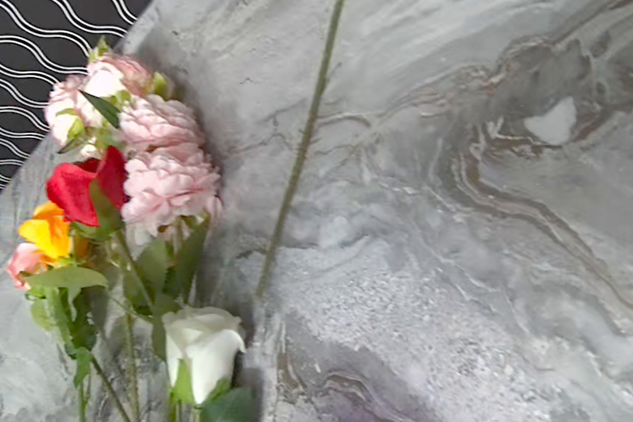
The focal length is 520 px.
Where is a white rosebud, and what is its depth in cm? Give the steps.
Position in the image: (204, 332)
Endpoints: (166, 358), (238, 352)
Size in the image = sqrt((238 - 166)**2 + (358 - 352)**2) = 72 px
Actual size ~ 4.4 cm
Depth = focal length * actual size / size in the image = 520 * 4.4 / 72 = 31.8 cm
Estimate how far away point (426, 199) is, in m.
0.27
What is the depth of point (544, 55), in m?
0.23
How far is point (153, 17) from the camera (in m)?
0.52
